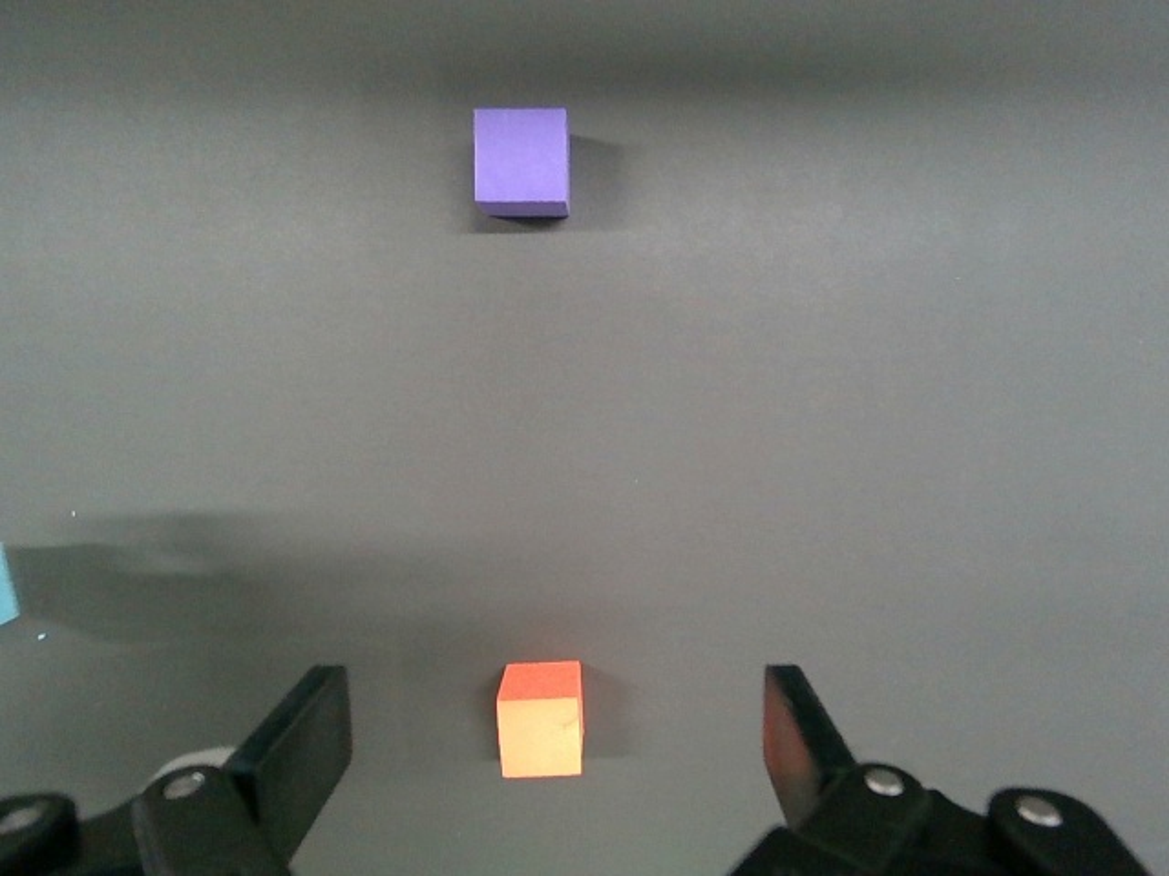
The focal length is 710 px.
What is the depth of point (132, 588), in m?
0.576
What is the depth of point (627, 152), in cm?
53.1
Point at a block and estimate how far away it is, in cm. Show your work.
Position in the image: (521, 145)
Endpoints: (475, 162), (568, 162)
Size in the image = 568 - 475 = 93 px
Real size ≈ 6.5 cm
Depth = focal length × real size / size in the image = 710 × 6.5 / 93 = 49.6 cm
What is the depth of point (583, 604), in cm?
57.8
